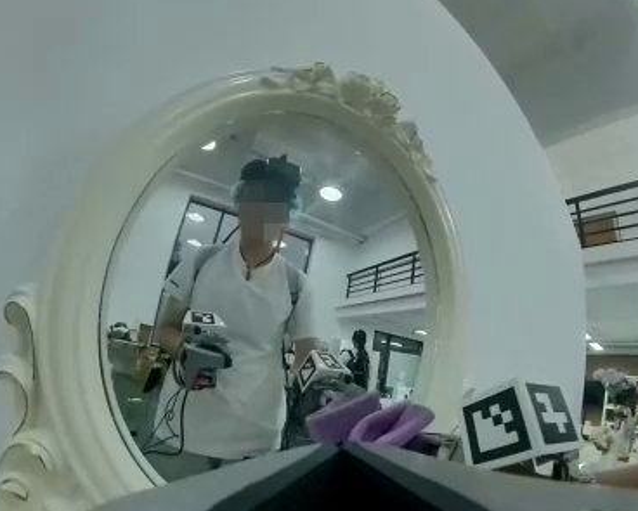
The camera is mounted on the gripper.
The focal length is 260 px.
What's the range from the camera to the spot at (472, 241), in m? 0.466 m
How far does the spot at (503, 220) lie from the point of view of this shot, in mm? 575 mm
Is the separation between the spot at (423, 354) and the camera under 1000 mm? Yep
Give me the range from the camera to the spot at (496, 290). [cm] 48.1 cm
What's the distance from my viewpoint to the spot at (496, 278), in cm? 49.2 cm
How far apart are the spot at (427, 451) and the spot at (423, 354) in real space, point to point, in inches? 8.0 in
